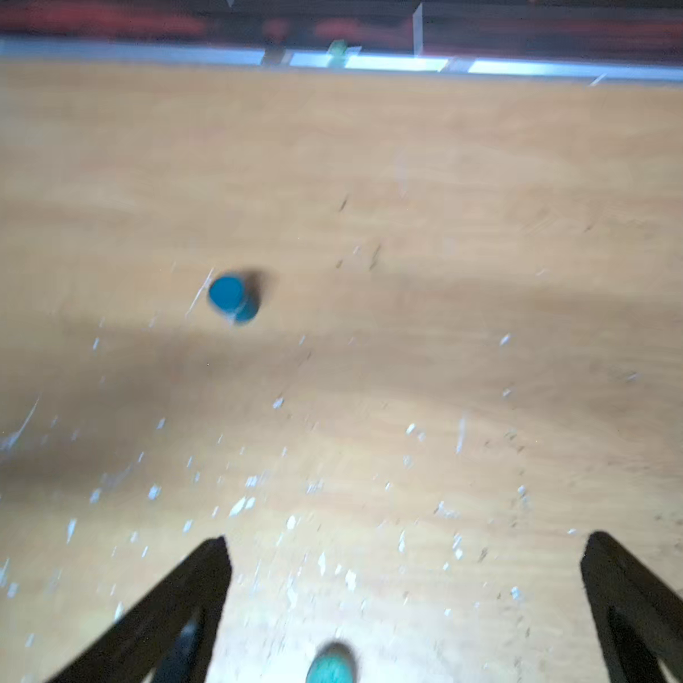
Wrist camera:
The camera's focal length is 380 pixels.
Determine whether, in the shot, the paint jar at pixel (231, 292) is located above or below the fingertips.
Above
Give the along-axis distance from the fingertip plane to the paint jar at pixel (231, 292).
Approx. 25.3 centimetres
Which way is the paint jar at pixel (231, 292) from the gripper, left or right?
Left
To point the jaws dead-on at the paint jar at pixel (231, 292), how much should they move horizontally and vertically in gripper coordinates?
Left: 14.7 centimetres, then down: 2.8 centimetres
